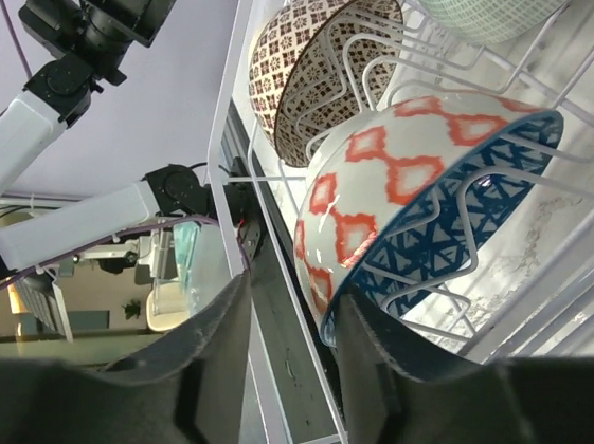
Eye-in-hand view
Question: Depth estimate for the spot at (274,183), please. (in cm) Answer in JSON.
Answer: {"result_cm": 55.2}

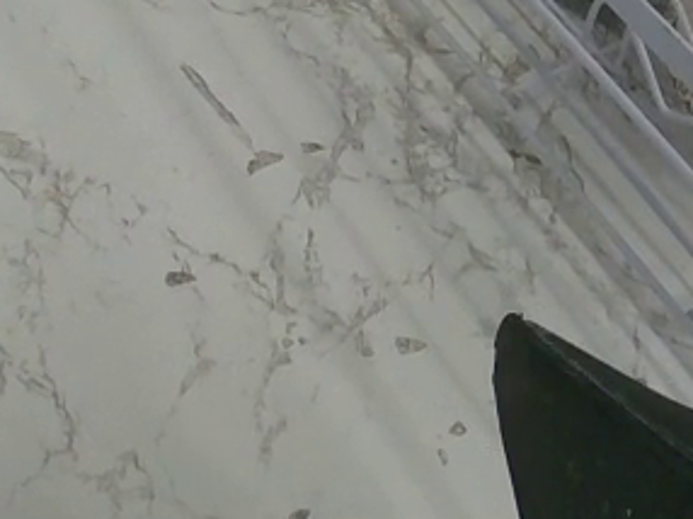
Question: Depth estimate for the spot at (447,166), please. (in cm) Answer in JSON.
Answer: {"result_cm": 38.7}

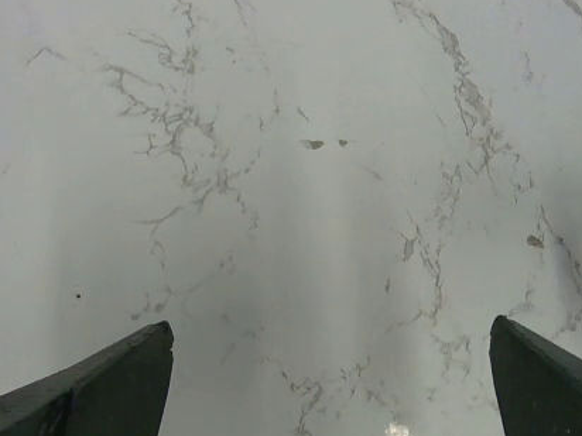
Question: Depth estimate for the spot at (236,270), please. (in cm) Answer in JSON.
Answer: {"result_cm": 24.7}

